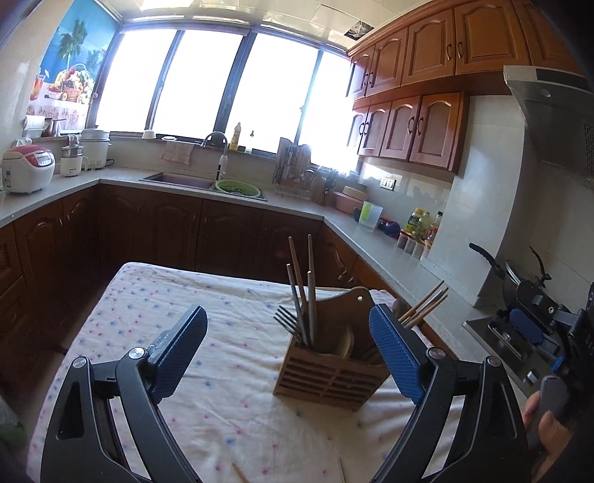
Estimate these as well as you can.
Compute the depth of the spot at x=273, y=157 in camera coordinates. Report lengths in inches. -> 67.3 in
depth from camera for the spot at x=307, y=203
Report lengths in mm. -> 1607 mm
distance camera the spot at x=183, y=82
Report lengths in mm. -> 1460 mm
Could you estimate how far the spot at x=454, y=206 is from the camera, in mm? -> 789 mm
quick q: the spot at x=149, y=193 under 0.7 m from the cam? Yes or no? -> no
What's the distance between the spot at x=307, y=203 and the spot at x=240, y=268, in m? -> 0.656 m
